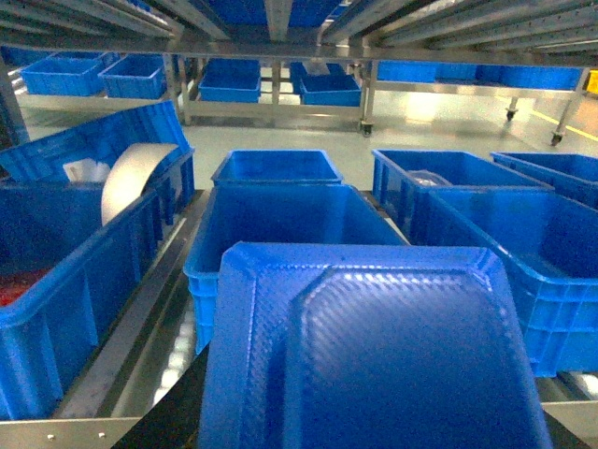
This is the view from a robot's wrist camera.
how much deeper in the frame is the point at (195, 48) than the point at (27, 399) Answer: approximately 0.611 meters
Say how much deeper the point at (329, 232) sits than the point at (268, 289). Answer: approximately 0.849 meters
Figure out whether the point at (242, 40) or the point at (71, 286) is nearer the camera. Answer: the point at (71, 286)
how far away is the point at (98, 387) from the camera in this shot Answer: approximately 0.478 meters
